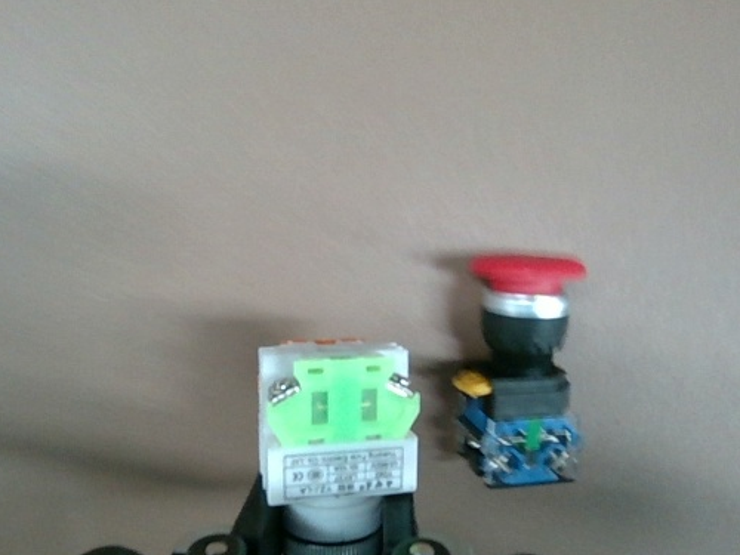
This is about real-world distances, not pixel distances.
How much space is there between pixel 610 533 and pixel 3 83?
268 millimetres

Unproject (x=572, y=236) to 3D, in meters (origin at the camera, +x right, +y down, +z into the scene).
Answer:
(0.075, -0.015, 0.214)

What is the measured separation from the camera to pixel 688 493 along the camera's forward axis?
9.10 inches

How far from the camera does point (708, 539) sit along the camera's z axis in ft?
0.77

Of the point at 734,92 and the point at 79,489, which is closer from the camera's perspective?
the point at 79,489

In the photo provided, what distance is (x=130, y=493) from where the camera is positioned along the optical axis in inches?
7.40

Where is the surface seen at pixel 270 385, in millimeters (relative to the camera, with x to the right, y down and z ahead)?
(-23, 25, 133)

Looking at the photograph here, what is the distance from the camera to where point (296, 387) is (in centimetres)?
12.9

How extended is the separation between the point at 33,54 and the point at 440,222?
0.453ft

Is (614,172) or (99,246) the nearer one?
(99,246)

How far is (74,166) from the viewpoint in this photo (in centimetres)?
18.0

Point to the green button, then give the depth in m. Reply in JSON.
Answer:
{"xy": [336, 447], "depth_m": 0.130}

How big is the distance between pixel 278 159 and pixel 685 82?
155mm

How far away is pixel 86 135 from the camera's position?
18.0 centimetres

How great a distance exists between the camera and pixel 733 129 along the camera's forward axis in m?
0.23

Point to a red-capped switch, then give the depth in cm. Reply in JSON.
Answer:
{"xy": [527, 369], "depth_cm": 19.3}

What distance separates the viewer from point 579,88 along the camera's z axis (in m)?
0.21

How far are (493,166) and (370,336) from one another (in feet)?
0.24

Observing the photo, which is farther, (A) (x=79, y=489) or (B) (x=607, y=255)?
(B) (x=607, y=255)
